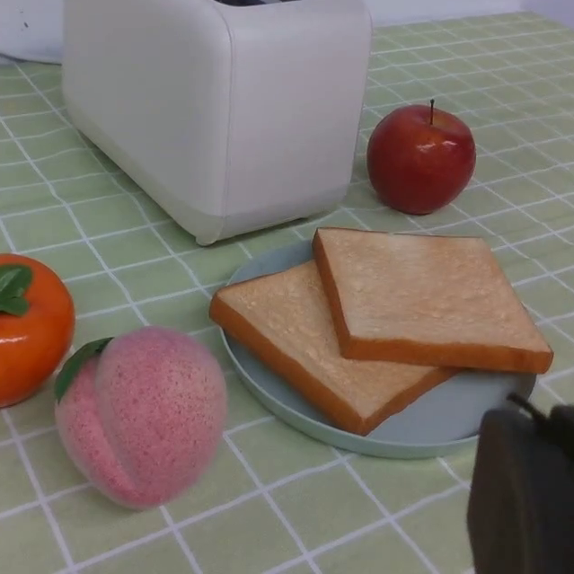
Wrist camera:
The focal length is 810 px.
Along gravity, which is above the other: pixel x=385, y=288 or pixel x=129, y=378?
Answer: It's pixel x=129, y=378.
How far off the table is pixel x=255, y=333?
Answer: It's 0.030m up.
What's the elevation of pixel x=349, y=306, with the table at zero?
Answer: Its height is 0.042m.
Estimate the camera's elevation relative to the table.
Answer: The camera is at 0.310m.
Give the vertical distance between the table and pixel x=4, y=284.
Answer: It's 0.057m up.
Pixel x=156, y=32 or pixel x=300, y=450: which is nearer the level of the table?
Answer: Pixel x=300, y=450 is lower.
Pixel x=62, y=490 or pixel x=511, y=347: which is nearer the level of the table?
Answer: It's pixel x=62, y=490.
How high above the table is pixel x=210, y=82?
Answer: Its height is 0.128m.
